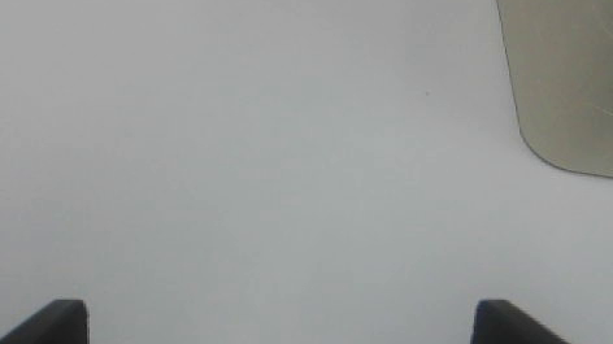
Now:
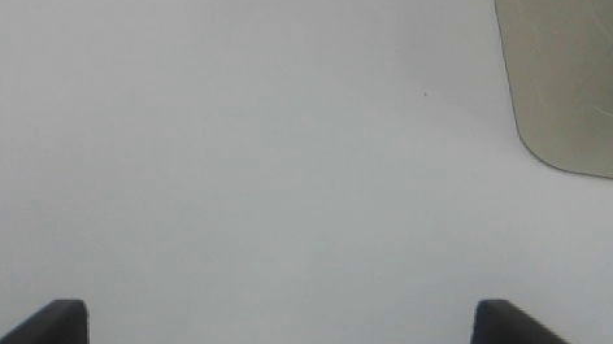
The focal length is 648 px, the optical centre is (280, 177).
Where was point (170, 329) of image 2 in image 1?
[172, 328]
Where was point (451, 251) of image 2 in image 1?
[453, 250]
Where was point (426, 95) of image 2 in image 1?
[428, 94]
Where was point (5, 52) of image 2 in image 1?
[7, 52]
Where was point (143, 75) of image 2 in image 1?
[145, 75]
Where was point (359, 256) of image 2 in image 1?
[360, 256]
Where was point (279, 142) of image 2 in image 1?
[281, 141]
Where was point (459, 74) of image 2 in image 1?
[461, 73]
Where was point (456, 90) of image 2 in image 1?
[458, 89]
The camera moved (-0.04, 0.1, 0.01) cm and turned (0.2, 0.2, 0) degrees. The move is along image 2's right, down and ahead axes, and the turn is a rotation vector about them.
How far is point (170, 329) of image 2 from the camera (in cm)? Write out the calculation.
In image 1: (172, 328)
Lens distortion: small
Corrected for the turn = (172, 328) rotated by (-0.2, -0.2, 0) degrees = (170, 330)
Parallax in y = 330 - 329 = 1 px, too small to triangulate
Depth by eye ≈ 34.3 cm
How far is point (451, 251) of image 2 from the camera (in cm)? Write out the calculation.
In image 1: (453, 250)
Lens distortion: small
Corrected for the turn = (453, 250) rotated by (-0.2, -0.2, 0) degrees = (451, 252)
Parallax in y = 252 - 251 = 1 px, too small to triangulate
Depth by eye ≈ 39.5 cm
